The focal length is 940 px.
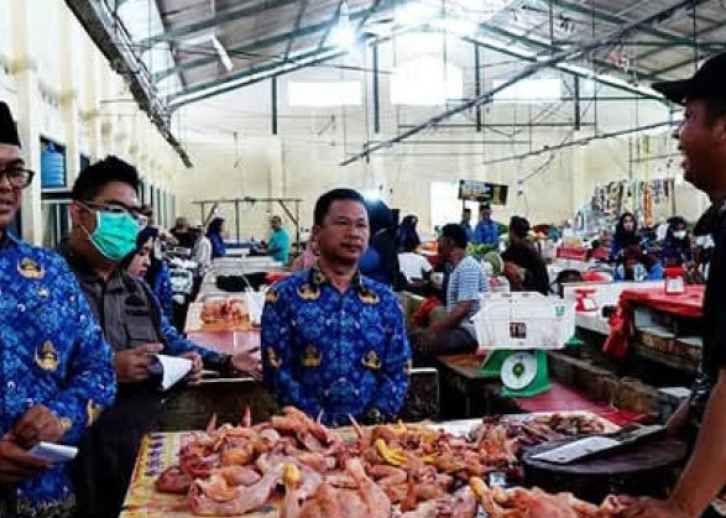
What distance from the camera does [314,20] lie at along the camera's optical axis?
63.4 ft

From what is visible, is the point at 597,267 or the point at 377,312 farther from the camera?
the point at 597,267

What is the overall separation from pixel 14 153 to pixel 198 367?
50.3 inches

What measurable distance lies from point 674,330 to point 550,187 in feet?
73.5

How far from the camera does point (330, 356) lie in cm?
328

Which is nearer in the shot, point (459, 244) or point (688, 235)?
point (459, 244)

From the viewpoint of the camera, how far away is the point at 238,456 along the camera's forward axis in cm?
254

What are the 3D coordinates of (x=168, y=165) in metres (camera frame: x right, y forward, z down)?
(-5.01, 24.34, -2.43)

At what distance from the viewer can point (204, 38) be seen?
16296mm

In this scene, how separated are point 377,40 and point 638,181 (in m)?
7.64

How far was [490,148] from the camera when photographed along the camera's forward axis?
2793cm

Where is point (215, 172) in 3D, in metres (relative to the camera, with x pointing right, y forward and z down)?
(-4.12, 26.37, -2.42)

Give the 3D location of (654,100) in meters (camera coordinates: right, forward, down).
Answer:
(8.08, 26.10, -4.38)

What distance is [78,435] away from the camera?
7.94ft

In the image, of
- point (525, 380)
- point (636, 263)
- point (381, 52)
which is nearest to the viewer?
point (525, 380)

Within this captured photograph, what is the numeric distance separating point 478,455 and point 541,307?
2.72 m

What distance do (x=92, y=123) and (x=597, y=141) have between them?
62.6ft

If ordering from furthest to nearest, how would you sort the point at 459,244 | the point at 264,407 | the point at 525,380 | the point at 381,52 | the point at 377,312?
the point at 381,52, the point at 459,244, the point at 525,380, the point at 264,407, the point at 377,312

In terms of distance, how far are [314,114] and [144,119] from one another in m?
8.96

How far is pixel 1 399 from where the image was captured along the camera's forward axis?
227 centimetres

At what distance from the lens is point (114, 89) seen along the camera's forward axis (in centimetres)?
1438

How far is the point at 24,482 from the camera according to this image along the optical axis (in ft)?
7.67

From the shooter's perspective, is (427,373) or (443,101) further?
(443,101)
